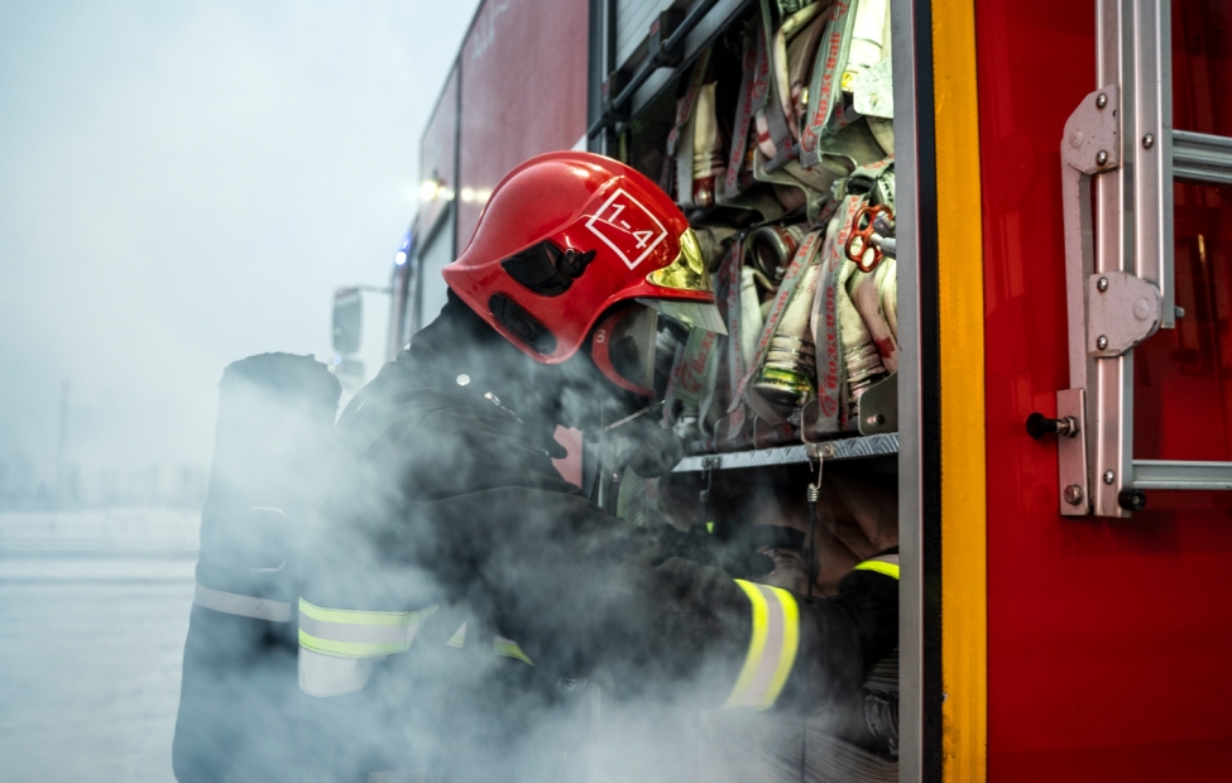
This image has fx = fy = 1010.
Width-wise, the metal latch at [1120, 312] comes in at 2.8 in.
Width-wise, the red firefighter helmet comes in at 10.4 in.
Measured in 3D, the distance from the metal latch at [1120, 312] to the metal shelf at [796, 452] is 20.7 in.
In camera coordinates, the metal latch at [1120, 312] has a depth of 32.6 in.
